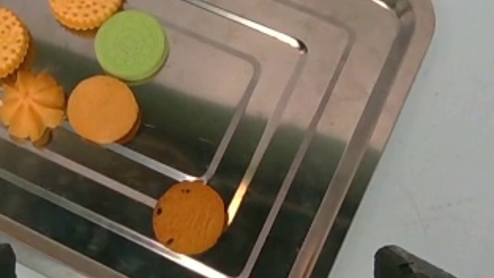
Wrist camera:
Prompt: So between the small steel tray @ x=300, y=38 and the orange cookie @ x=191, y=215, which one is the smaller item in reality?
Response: the orange cookie

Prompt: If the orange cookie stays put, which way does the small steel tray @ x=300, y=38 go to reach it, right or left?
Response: left

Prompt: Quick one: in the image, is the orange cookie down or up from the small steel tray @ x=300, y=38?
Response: down

